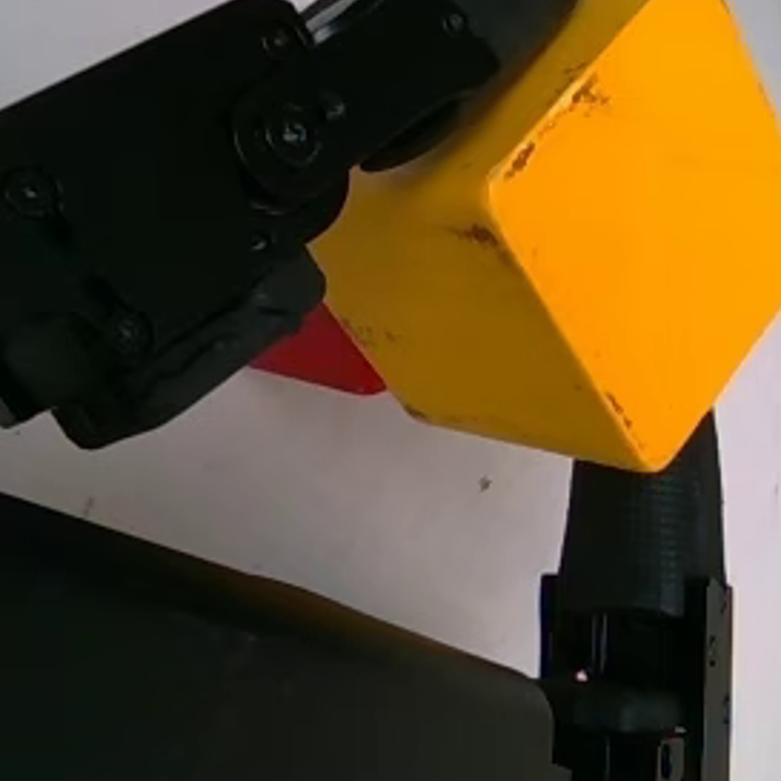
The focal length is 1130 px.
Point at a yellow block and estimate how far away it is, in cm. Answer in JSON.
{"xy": [590, 233], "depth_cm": 12.9}
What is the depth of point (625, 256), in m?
0.13
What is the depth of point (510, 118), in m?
0.12
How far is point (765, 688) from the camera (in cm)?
36.0
